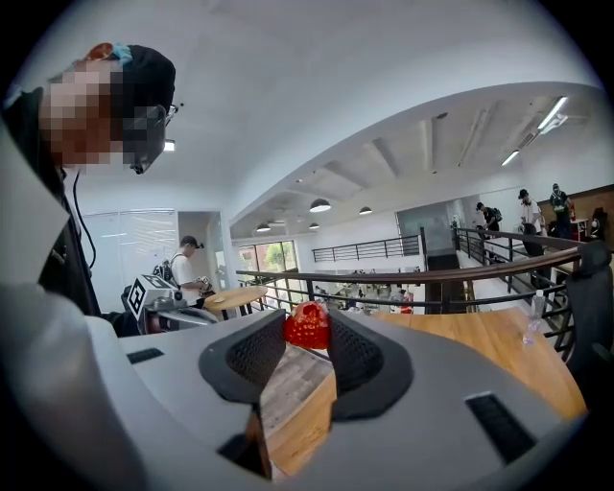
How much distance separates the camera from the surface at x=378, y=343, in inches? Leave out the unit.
2.4

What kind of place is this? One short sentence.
It's an indoor upper-floor space with white walls and a railing overlooking a lower level.

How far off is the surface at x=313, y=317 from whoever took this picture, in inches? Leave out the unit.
4.1

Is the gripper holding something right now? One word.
Yes

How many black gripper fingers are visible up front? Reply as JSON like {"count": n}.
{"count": 2}

